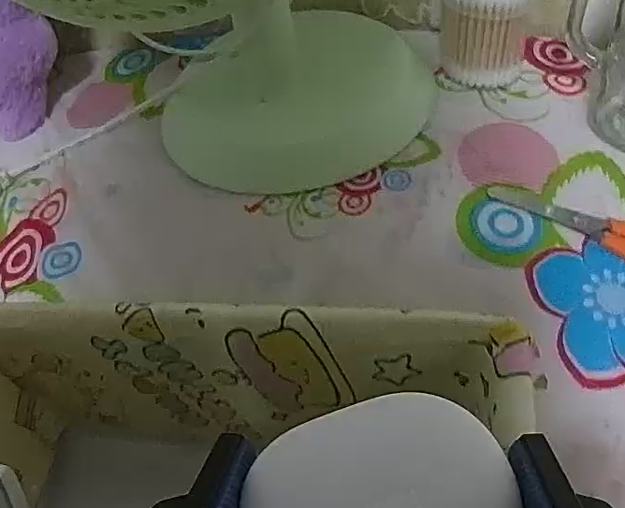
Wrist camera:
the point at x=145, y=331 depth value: 16.2cm.
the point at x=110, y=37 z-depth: 45.0cm.
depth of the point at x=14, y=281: 31.2cm.
